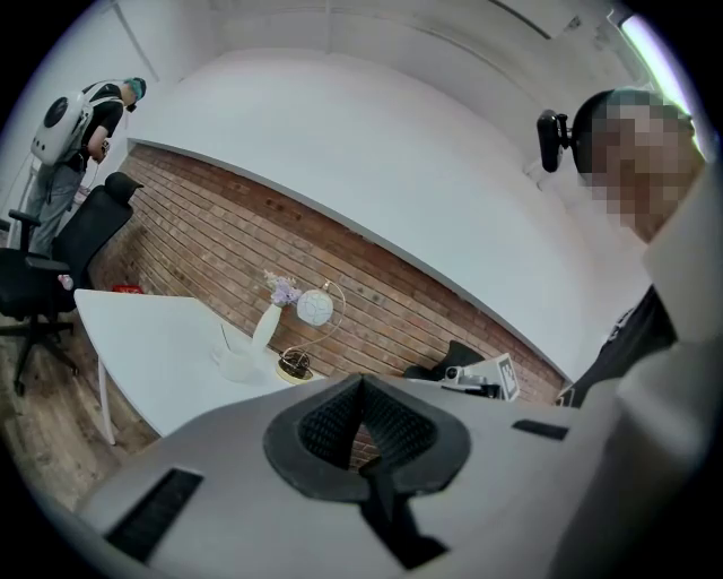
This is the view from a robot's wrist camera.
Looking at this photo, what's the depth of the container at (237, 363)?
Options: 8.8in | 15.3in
15.3in
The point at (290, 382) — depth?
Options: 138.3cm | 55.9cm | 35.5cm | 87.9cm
55.9cm
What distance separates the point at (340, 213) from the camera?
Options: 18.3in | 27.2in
27.2in
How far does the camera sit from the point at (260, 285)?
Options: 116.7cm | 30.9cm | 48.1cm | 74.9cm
74.9cm
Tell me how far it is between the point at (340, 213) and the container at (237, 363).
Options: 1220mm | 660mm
660mm
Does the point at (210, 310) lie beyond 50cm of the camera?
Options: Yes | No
Yes
